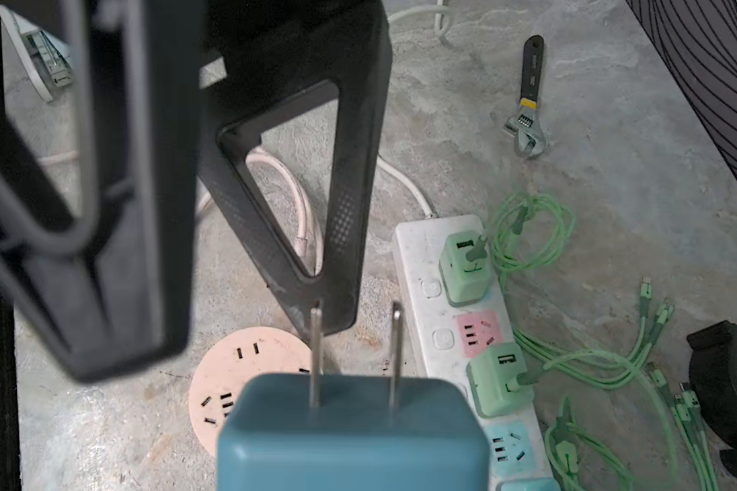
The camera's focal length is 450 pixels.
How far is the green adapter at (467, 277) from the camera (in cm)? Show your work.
True size ≈ 5.1 cm
Edges: (458, 232), (472, 302)
Size in pixels = √((472 - 458)² + (302 - 232)²) = 71 px
Depth = focal length · true size / size in pixels = 450 · 5.1 / 71 = 32.3 cm
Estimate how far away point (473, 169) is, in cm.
45.5
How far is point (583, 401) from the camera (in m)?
0.386
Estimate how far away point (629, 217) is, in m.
0.452
